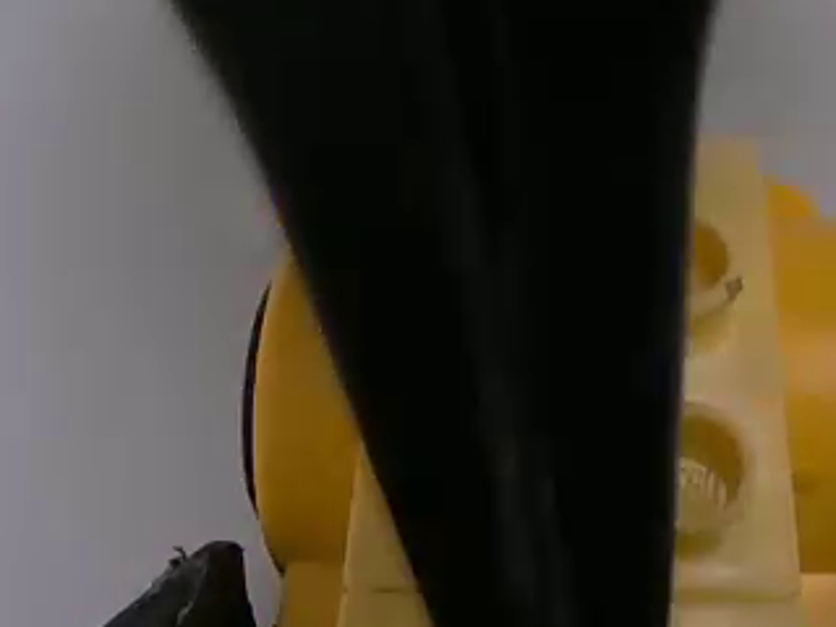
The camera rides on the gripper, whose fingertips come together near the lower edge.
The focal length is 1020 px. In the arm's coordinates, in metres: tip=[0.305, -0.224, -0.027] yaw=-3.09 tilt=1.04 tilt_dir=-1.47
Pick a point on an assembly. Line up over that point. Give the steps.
Assembly: at (727, 502)
Where the gripper would land: (555, 607)
Error right in the image ≈ 0.015 m
Error up in the image ≈ 0.000 m
Image right, in the arm's axes = (cos(yaw), sin(yaw)) = (cos(-3.09), sin(-3.09)) = (-0.999, -0.052)
Image up, in the arm's axes = (-sin(yaw), cos(yaw)) = (0.052, -0.999)
Move = error right × image right + error up × image up = 0.015 × (-0.999, -0.052) + 0.000 × (0.052, -0.999) = (-0.015, -0.001) m
Target = tip + move = (0.305, -0.224) + (-0.015, -0.001) = (0.290, -0.225) m
Length of the move = √((-0.015)² + (-0.001)²) = 0.015 m
Lined up already (within 0.02 m)? 0.015 < 0.02, so yes
